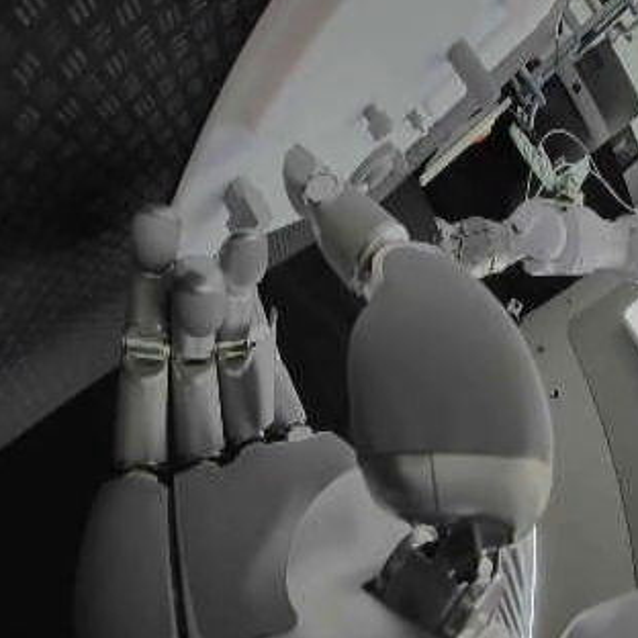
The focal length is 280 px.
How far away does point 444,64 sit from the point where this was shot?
Point 444,64 has a depth from the camera of 139 mm.

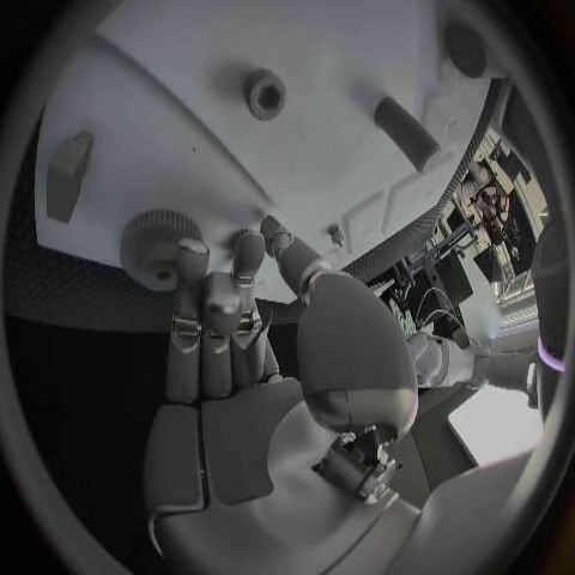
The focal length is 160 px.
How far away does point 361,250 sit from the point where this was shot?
Point 361,250 has a depth from the camera of 278 mm.

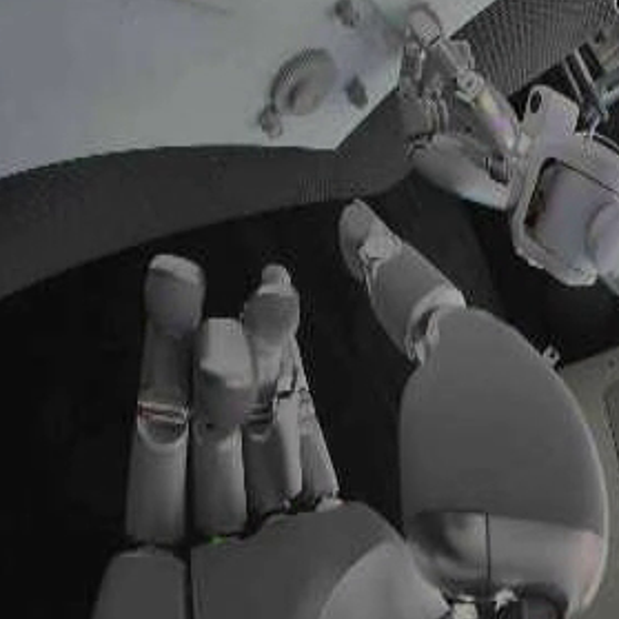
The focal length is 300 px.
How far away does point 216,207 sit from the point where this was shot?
Point 216,207 has a depth from the camera of 373 mm.

